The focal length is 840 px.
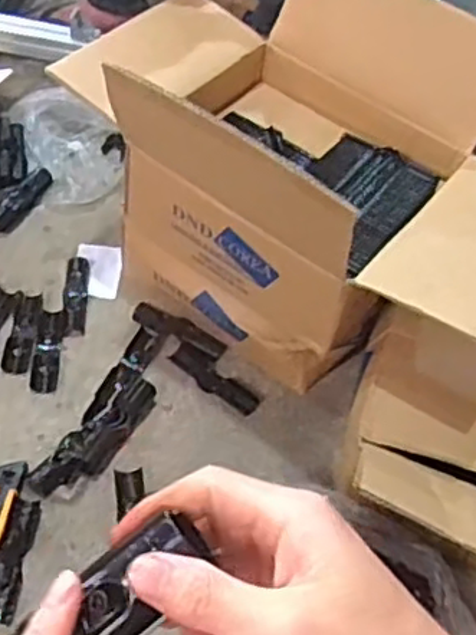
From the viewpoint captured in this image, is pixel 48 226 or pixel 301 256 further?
pixel 48 226

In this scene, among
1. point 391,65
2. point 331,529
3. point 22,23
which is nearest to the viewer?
point 331,529

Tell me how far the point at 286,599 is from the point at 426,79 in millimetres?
798

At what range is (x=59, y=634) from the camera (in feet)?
1.058

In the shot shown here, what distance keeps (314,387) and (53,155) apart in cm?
52.4

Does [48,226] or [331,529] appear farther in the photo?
[48,226]

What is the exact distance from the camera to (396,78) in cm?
100.4

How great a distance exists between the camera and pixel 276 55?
1.075 m

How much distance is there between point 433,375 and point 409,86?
0.346 m

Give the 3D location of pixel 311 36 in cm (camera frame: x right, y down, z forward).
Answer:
(9.1, -35.0, 104.0)

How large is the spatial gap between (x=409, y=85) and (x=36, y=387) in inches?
22.69

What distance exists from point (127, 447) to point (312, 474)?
0.708 ft

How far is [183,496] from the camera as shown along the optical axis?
354 mm

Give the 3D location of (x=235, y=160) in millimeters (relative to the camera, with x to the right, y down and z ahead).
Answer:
(-3, -154, 819)

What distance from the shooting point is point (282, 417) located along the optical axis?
3.327ft

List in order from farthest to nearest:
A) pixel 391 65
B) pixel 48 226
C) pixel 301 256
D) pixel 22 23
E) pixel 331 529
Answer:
pixel 22 23 → pixel 48 226 → pixel 391 65 → pixel 301 256 → pixel 331 529

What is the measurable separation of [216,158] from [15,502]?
16.88 inches

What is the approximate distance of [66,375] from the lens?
104.0 centimetres

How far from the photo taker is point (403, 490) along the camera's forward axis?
2.472ft

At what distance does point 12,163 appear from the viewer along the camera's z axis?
124.7cm

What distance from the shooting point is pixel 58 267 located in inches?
44.98

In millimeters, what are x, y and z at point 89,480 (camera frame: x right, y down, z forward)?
(-167, 184, 953)

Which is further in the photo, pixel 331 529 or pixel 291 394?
pixel 291 394
